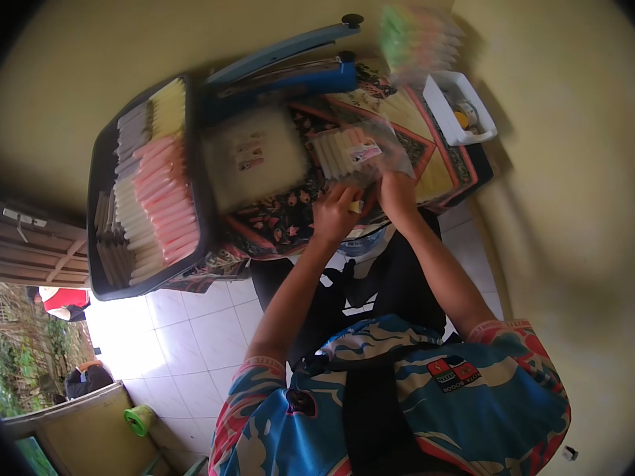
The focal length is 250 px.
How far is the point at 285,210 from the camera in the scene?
505 mm

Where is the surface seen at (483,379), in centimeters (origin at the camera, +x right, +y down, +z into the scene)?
(17.4, 15.2, 18.2)

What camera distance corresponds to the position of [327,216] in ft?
1.41

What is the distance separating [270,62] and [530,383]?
698 millimetres

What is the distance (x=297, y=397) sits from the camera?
9.66 inches

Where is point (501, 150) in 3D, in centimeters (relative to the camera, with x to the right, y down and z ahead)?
(57.1, -28.0, 56.6)

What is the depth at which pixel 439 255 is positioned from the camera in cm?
39.6

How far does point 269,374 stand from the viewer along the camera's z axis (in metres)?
0.33

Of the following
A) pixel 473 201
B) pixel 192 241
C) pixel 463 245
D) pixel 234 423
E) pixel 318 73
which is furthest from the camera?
pixel 463 245

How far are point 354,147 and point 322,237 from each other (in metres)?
0.21

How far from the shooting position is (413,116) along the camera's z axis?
1.748 feet

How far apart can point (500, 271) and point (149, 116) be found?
122.5cm

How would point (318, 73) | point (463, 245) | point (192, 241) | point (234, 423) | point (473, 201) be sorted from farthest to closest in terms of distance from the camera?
1. point (463, 245)
2. point (473, 201)
3. point (318, 73)
4. point (192, 241)
5. point (234, 423)

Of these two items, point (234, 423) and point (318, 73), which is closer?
point (234, 423)

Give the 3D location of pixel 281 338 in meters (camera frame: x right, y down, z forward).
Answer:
(-0.067, 0.180, 0.413)

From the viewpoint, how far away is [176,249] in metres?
0.41

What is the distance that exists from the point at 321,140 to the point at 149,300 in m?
1.37

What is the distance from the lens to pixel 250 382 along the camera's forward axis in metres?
0.31

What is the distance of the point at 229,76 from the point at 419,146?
0.47 metres

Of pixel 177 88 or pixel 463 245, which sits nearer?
pixel 177 88

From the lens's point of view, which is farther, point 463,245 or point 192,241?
point 463,245

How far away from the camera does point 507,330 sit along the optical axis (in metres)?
0.28

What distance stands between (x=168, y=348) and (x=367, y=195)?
1.43 meters
